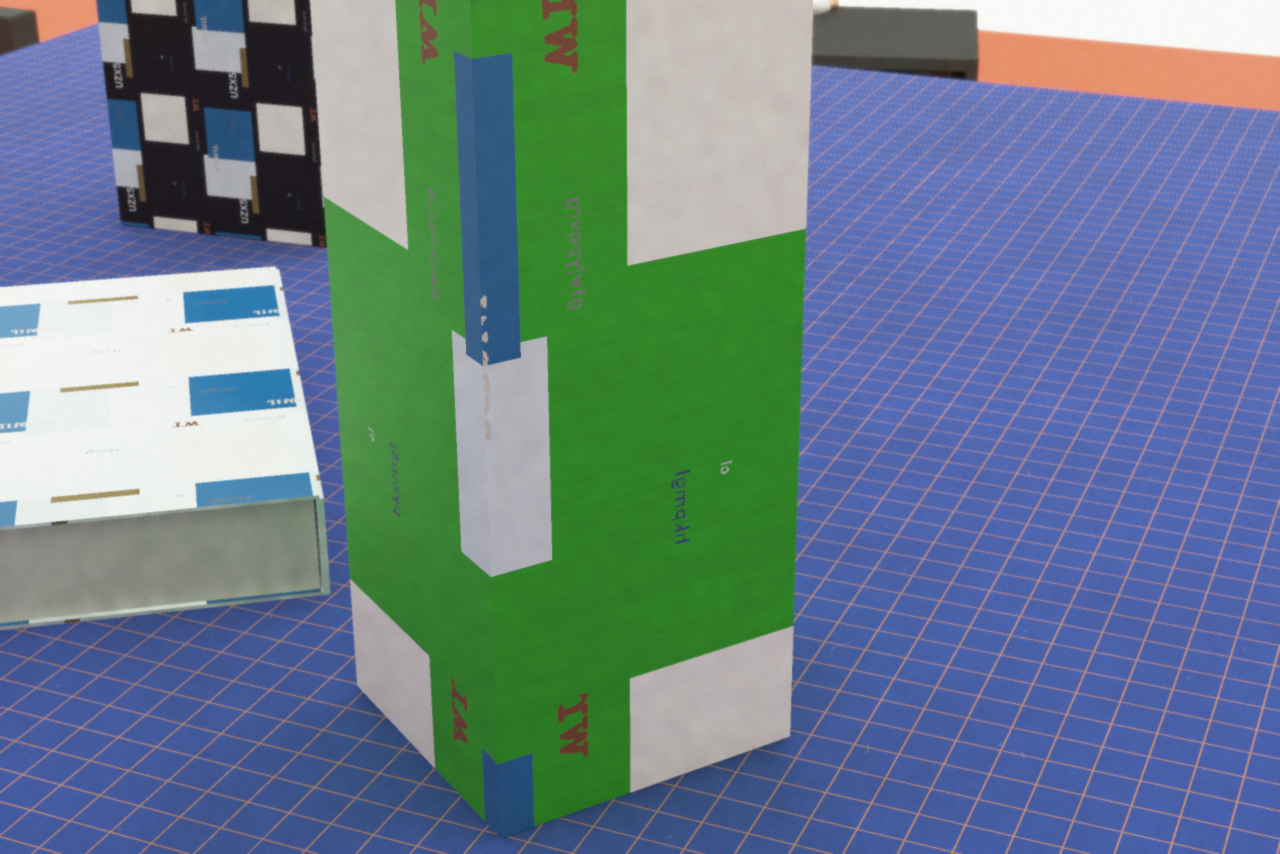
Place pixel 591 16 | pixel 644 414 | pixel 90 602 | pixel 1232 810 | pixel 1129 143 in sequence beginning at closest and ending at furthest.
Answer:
pixel 591 16
pixel 644 414
pixel 1232 810
pixel 90 602
pixel 1129 143

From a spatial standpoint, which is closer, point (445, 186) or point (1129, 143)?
point (445, 186)

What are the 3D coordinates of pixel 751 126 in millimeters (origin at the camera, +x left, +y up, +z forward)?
(-22, 60, 406)

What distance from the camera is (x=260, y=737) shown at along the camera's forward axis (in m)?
0.474

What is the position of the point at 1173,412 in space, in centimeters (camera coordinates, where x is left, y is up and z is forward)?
(-17.0, 0.5, 64.6)

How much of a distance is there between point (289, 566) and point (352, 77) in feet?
0.537

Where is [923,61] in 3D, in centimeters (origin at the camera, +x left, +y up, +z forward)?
(-30.2, 38.9, 216.2)

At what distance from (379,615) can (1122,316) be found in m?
0.354

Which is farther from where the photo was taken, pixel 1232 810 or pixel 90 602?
pixel 90 602

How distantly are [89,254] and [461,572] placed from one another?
0.418 meters

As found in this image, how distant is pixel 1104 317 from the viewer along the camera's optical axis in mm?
723

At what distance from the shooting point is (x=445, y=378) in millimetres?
408

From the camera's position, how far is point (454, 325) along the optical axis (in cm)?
39.9

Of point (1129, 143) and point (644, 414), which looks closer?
point (644, 414)

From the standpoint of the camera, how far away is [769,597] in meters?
0.454

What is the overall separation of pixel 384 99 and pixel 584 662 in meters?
0.125

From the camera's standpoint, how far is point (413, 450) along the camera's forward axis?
43.1 cm

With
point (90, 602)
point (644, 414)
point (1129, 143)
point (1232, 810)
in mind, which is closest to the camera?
point (644, 414)

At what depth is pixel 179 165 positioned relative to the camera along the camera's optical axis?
0.801 m

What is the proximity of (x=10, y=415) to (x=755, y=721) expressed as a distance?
0.792ft

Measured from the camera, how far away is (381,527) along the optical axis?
457 mm

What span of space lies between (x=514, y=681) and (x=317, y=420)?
0.238 m

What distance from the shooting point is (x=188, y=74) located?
78.3 centimetres
